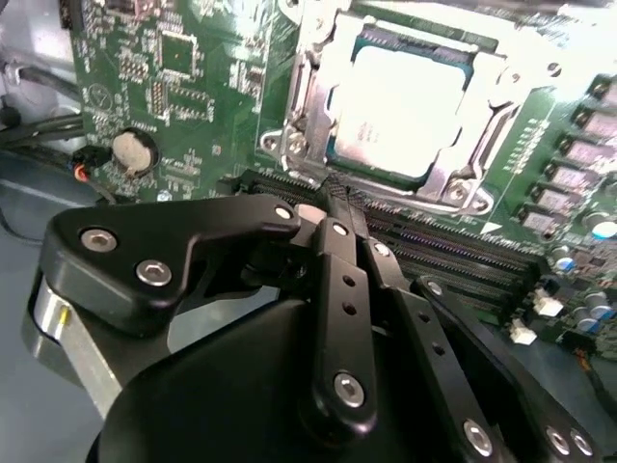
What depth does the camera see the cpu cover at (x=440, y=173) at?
That's 15.1 cm.

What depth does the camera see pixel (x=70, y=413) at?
That's 12.7 cm.

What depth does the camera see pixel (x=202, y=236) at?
That's 8.6 cm.

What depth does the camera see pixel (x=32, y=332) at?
That's 7.7 cm.

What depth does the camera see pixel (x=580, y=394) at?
That's 17.1 cm.

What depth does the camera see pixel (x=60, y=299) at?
That's 7.0 cm.

